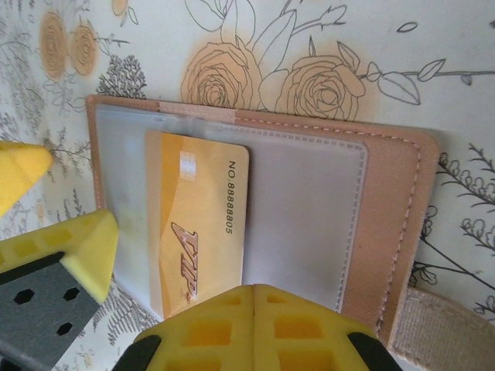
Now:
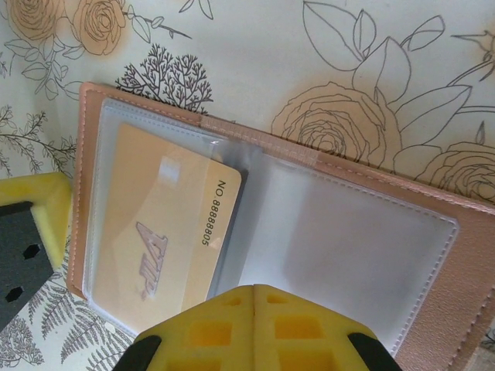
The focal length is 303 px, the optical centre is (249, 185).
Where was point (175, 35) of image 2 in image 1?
[120, 44]
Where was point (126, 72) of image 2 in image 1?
[100, 81]
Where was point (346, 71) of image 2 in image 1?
[216, 30]
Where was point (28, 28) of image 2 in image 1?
[51, 70]
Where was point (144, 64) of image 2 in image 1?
[108, 72]
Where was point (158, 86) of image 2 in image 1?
[117, 85]
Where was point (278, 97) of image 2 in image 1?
[181, 67]
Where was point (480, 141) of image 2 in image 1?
[313, 53]
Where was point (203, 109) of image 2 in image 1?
[142, 93]
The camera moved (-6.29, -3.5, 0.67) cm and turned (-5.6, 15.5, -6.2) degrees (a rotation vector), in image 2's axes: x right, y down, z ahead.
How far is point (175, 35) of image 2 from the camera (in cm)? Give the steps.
Same point in image 1: (120, 44)
Lens distortion: small
With the camera's turn undone = (120, 44) rotated by (5.6, -15.5, 6.2) degrees = (18, -45)
Shift in x = 18 - 175 = -157 px
Pixels from centre = 18 - 249 = -231 px
Depth = (focal length × move right - pixels from centre × move ahead) / shift = (303 × (-6.29) - (-231) × 0.67) / (-157) = (-1905.87 - (-154.77)) / (-157) = -1751.1 / (-157) = 11.2 cm
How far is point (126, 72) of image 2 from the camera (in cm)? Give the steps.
Same point in image 1: (100, 81)
Lens distortion: small
With the camera's turn undone = (100, 81) rotated by (5.6, -15.5, 6.2) degrees = (-14, -4)
Shift in x = -14 - 126 = -140 px
Pixels from centre = -14 - 249 = -263 px
Depth = (focal length × move right - pixels from centre × move ahead) / shift = (303 × (-6.29) - (-263) × 0.67) / (-140) = (-1905.87 - (-176.21)) / (-140) = -1729.66 / (-140) = 12.4 cm
